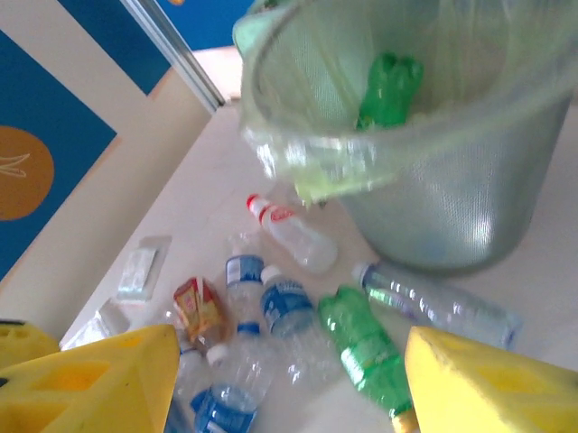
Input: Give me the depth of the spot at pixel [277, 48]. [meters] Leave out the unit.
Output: 0.349
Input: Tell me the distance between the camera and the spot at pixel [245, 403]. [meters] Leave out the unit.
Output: 0.406
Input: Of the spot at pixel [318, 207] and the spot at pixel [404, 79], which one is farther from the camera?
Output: spot at pixel [318, 207]
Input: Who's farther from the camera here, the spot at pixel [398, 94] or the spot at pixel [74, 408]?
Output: spot at pixel [398, 94]
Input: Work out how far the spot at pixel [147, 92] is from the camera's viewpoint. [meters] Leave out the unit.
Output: 0.778
